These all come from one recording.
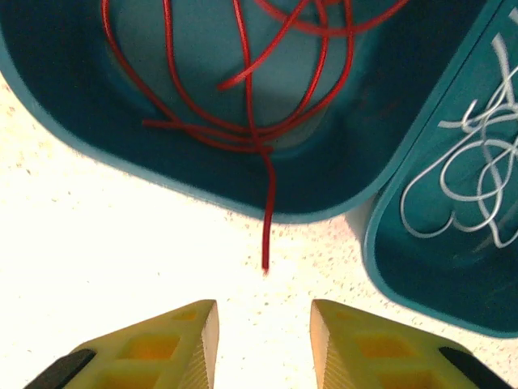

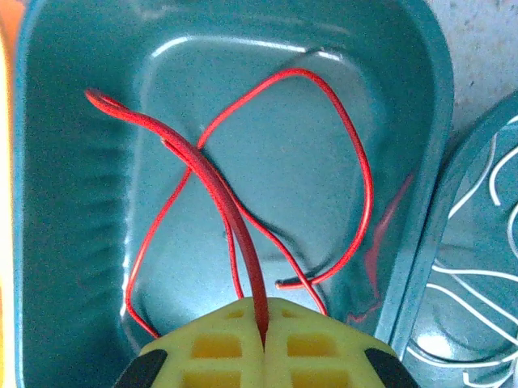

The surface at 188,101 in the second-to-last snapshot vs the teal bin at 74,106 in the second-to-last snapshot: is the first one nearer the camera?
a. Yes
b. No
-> b
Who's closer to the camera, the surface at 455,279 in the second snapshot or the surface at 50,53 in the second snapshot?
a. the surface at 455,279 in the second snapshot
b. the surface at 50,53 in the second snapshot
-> b
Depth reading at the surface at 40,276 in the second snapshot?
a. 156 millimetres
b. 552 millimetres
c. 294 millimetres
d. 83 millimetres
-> a
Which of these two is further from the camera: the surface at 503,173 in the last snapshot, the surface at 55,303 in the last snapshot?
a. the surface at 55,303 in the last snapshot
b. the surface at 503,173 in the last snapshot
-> a
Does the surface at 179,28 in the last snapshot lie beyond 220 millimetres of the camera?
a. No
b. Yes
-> a
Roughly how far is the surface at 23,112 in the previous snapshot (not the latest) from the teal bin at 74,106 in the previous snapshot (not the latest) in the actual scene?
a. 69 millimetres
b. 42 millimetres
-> a
